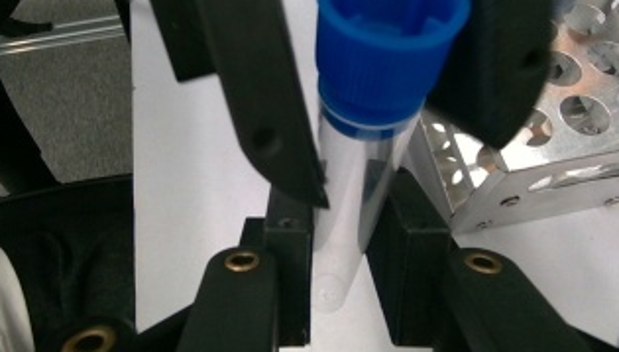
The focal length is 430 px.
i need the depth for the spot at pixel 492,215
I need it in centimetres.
Around 20.8 centimetres.
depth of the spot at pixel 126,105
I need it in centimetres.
103.9 centimetres, roughly.
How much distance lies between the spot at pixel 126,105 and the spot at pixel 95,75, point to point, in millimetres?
Around 139 millimetres, point to point.
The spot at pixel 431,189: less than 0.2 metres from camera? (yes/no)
No.
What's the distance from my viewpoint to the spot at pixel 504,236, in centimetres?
It's 22.6 centimetres away.
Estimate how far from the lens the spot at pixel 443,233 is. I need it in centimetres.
Depth: 7.4 centimetres.
